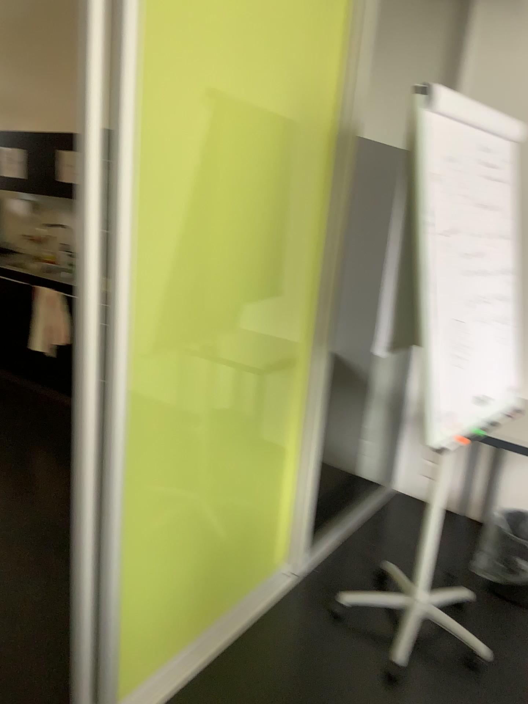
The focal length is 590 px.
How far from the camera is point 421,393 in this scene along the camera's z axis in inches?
125

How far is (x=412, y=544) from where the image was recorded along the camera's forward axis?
2.90 meters

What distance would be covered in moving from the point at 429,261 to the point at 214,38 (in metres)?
0.90

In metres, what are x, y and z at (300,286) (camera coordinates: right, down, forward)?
(0.13, -0.21, 2.07)

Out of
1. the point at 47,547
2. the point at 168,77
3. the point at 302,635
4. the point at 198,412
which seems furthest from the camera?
the point at 47,547

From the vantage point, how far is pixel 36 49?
4406mm

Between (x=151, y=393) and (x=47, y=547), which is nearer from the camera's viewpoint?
(x=151, y=393)

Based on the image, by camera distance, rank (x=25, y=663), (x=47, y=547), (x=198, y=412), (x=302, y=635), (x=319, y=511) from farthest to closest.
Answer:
(x=319, y=511)
(x=47, y=547)
(x=302, y=635)
(x=25, y=663)
(x=198, y=412)

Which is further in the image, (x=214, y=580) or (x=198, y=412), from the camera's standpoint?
(x=214, y=580)

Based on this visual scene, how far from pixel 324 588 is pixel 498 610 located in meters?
0.72

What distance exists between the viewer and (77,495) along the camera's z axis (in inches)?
63.6

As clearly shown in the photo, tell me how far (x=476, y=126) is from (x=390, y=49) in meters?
1.42

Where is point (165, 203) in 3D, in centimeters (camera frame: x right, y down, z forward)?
(-25, -35, 148)

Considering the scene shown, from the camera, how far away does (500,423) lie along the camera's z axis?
227 cm

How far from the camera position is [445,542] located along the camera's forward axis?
9.66 ft

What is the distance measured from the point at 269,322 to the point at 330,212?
0.48 metres

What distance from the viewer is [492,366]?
6.70 feet

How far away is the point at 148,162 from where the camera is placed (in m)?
1.41

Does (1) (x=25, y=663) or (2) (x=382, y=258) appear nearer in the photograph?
(1) (x=25, y=663)

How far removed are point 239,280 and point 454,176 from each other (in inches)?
29.7

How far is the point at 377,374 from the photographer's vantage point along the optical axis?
3357 millimetres

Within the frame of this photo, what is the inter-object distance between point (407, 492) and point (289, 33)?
8.16ft

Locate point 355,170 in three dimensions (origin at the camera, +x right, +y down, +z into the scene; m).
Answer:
(0.47, -0.89, 3.01)
